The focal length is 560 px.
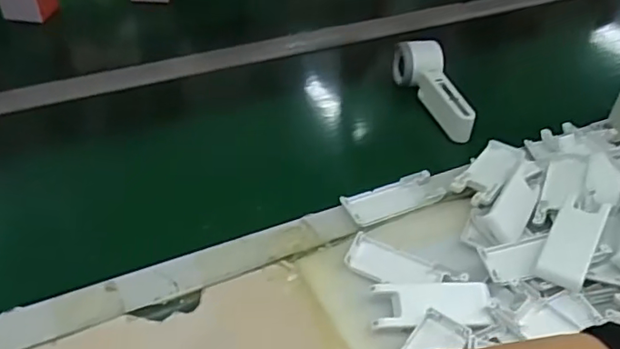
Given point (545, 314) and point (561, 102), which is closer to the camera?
point (545, 314)

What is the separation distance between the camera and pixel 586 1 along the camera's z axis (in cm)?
138.4

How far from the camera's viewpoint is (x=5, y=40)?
0.806 metres

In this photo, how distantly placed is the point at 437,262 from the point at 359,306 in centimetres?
8.5

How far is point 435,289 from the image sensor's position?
474 millimetres

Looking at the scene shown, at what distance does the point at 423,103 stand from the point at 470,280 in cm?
27.3

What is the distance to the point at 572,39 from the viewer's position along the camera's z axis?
4.743ft

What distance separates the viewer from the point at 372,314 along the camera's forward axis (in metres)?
0.474

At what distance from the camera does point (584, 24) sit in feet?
4.640

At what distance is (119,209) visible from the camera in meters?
1.103

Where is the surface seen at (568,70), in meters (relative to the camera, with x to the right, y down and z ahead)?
(0.682, -0.275, 1.481)

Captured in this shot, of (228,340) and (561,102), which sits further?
(561,102)

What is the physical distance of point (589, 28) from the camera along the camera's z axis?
4.627 feet

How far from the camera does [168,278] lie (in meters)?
0.498

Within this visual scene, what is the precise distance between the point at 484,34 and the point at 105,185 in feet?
3.591

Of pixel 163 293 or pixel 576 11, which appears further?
pixel 576 11

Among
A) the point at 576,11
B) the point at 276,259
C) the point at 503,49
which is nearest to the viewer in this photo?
the point at 276,259

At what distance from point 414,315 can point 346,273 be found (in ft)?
0.238

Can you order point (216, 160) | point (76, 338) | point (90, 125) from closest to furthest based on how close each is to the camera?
1. point (76, 338)
2. point (90, 125)
3. point (216, 160)

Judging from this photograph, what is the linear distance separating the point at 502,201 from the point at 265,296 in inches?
9.32

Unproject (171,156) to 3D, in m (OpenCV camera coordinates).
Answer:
(-0.278, -0.036, 1.124)

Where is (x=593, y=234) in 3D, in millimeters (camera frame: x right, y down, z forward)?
(245, 52, 485)

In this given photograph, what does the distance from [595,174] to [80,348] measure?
0.495m
